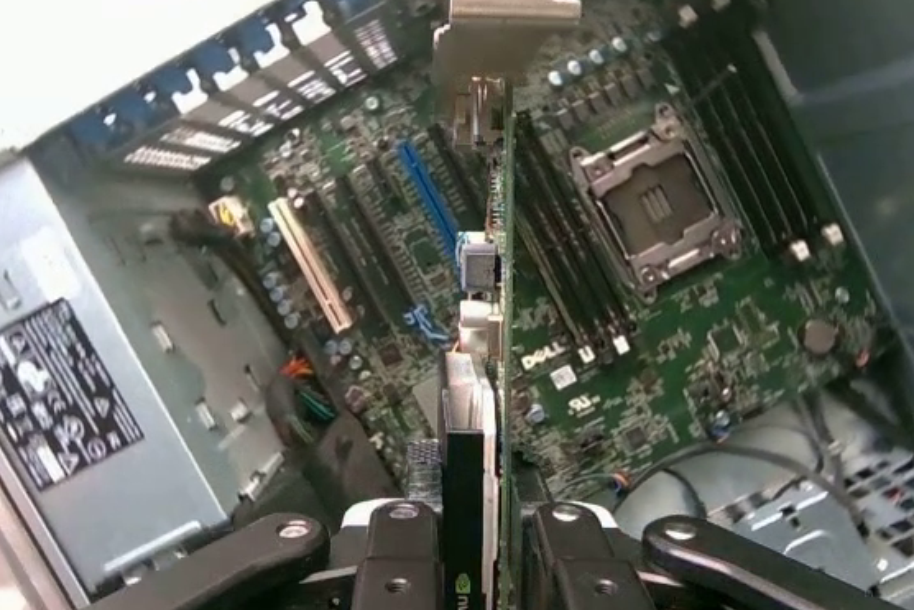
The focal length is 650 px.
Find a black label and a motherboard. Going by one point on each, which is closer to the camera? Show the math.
Black label: pixel (58, 410), depth ~ 25.3 cm
Motherboard: pixel (691, 286), depth ~ 38.3 cm
Compare the depths: 25.3 < 38.3
Answer: black label
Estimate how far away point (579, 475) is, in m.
0.39
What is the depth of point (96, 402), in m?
0.25
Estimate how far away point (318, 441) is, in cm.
32.2
